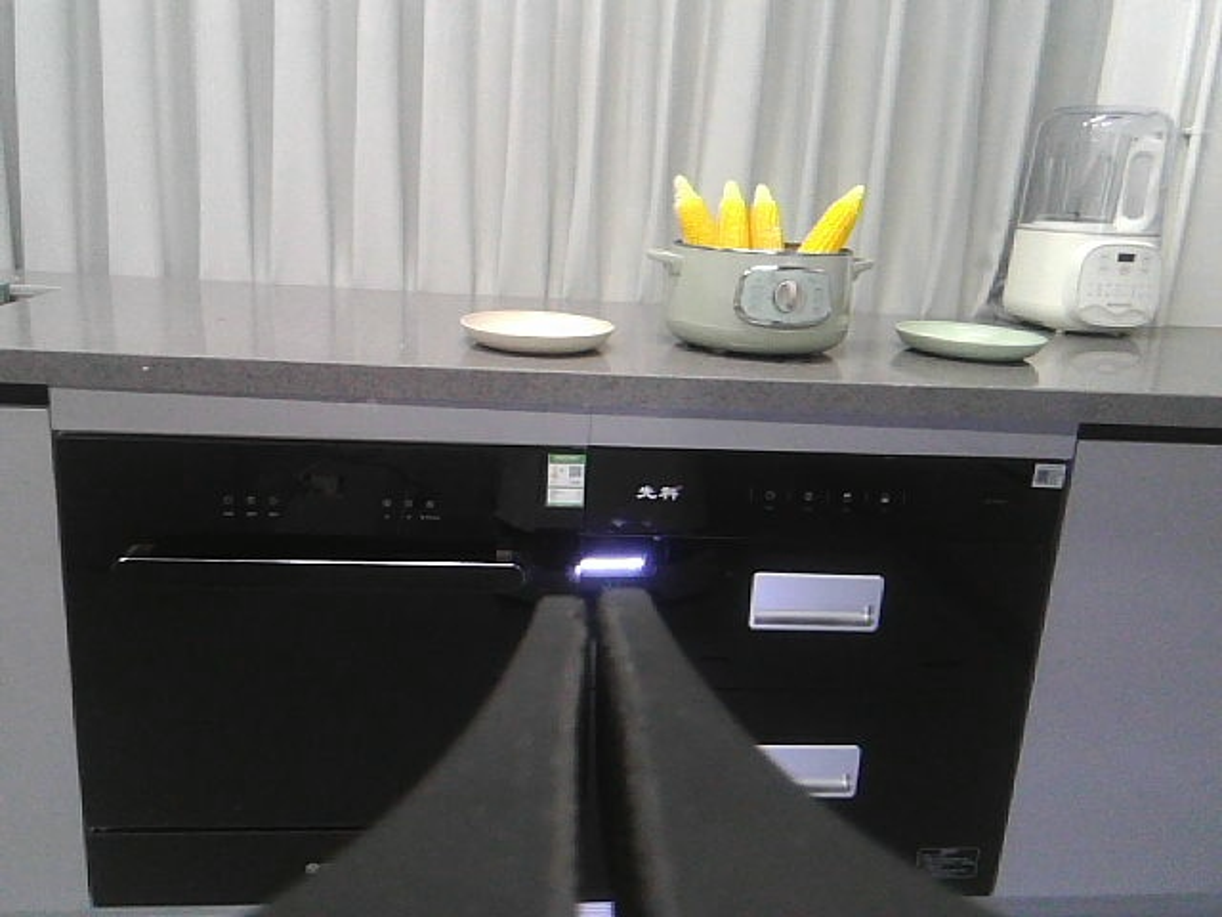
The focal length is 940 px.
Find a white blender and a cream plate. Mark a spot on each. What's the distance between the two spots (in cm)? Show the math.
White blender: at (1083, 272), depth ≈ 149.8 cm
Cream plate: at (524, 339), depth ≈ 113.2 cm
Gap in the image plane ≈ 86.4 cm
Depth gap = 149.8 − 113.2 = 36.6 cm
Straight-line distance = √(gap in the image plane² + depth gap²) = √(86.4² + 36.6²) = 93.8 cm
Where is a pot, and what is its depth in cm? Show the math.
Position in the image: (736, 300)
Edges: (667, 295), (849, 301)
Span in the image = √((849 − 667)² + (301 − 295)²) = 182 px
Real span ≈ 23.6 cm
Depth = focal length × real span ÷ span in the image = 940 × 23.6 ÷ 182 = 121.9 cm
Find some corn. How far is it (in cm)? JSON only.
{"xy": [829, 237], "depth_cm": 128.5}
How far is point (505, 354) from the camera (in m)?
1.128
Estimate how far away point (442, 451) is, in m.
1.050
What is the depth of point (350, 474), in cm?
104.5
